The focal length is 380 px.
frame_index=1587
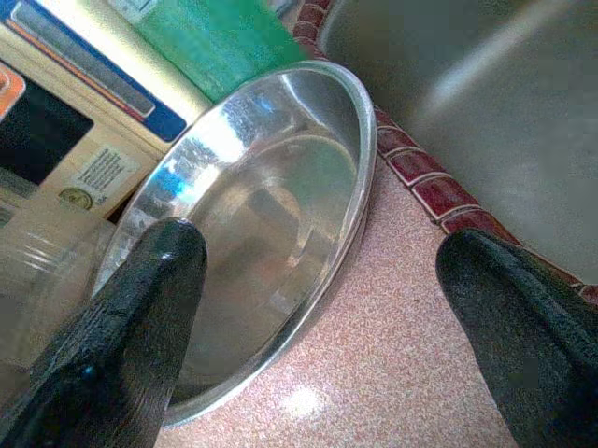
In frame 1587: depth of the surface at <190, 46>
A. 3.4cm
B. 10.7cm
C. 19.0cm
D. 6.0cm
C
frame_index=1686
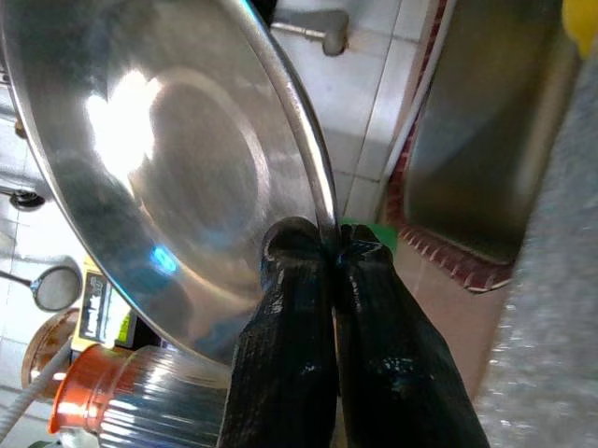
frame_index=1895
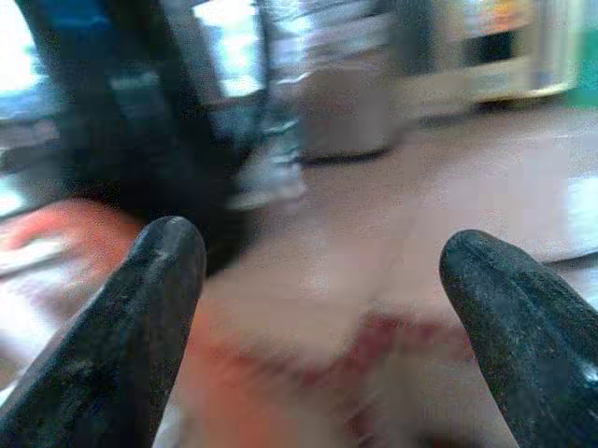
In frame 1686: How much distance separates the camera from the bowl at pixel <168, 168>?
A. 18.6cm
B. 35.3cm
A
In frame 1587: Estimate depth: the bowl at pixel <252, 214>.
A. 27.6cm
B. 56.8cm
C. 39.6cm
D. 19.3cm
D
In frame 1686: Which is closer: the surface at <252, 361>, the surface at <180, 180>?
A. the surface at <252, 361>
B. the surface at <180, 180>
A
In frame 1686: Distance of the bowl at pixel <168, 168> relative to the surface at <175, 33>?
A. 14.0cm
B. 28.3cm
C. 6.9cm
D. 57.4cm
C
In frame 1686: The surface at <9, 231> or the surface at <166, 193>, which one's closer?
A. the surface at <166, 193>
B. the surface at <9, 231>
A
